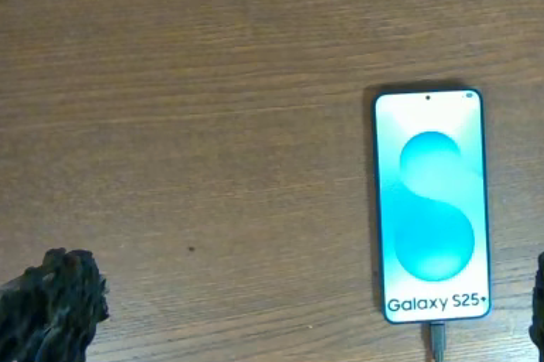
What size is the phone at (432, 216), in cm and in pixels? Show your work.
Real size ~ 15.6 cm
Edge pixels: (426, 92), (437, 320)
Size in pixels = sqrt((437 - 426)**2 + (320 - 92)**2) = 228 px
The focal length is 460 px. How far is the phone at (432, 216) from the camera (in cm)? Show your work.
Depth = focal length * real size / size in pixels = 460 * 15.6 / 228 = 31.5 cm
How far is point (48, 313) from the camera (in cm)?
7.8
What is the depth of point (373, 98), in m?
0.320
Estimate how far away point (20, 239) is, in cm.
30.6
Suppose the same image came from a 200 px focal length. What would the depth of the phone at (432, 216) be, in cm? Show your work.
Depth = focal length * real size / size in pixels = 200 * 15.6 / 228 = 13.7 cm
